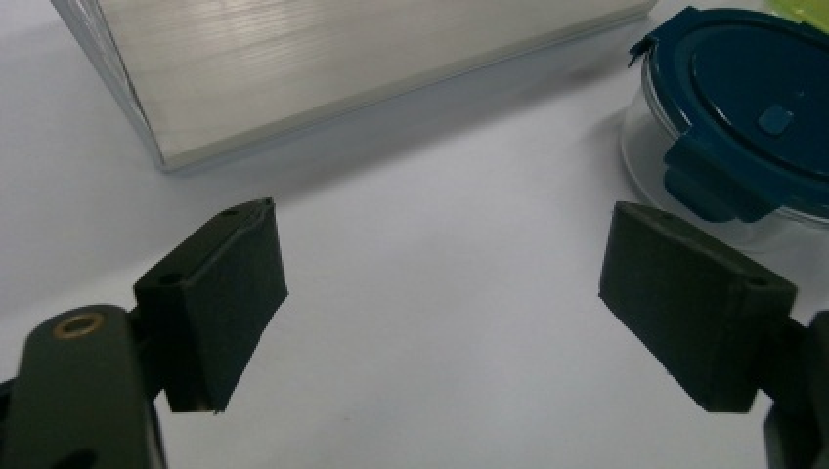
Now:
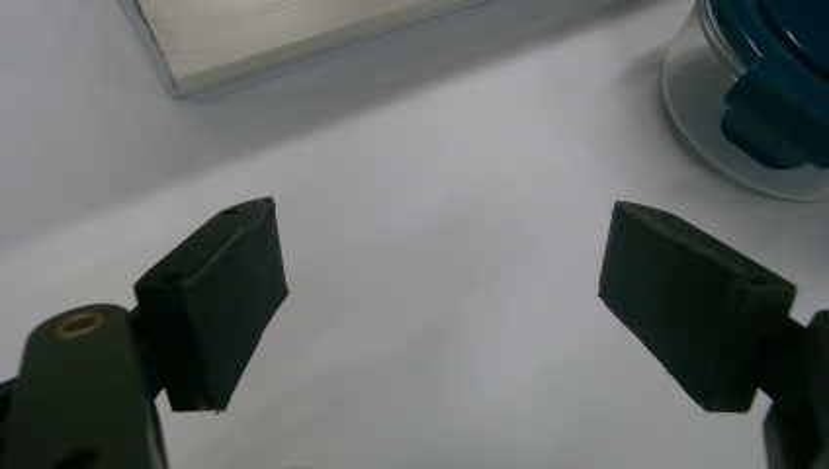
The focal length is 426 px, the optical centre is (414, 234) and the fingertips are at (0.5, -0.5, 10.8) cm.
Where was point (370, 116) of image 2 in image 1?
[350, 183]
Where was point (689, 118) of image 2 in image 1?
[643, 174]
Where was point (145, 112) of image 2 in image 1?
[136, 187]
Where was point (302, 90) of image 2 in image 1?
[284, 163]
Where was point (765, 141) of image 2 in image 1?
[700, 197]
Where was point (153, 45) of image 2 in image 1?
[145, 127]
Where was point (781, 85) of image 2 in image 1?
[706, 149]
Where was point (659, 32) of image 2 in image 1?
[619, 98]
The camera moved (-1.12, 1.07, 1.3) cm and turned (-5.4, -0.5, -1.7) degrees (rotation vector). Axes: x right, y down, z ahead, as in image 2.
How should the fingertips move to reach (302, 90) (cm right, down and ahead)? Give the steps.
Match in image 1: (284, 163)
Lens distortion: small
Without the rotation = (284, 163) rotated by (5.4, 0.5, 1.7) degrees = (288, 117)
Shift in y = 117 - 90 = 27 px
Pixels from centre = 117 - 234 = -117 px
Depth = (focal length · move down - pixels from centre · move ahead) / shift = (426 · 1.07 - (-117) · 1.3) / 27 = (455.82 - (-152.1)) / 27 = 607.92 / 27 = 22.5 cm
Right of the camera = (x - centre x) · depth / focal length = (302 - 414) · 22.5 / 426 = -5.9 cm
Down from the camera = (y - centre y) · depth / focal length = (90 - 234) · 22.5 / 426 = -7.6 cm
From the fingertips = (right, down, depth) - fingertips = (-5.9, -7.6, 22.5) - (0.5, -0.5, 10.8) = (-6.4, -7.1, 11.7) cm
Between the fingers? no
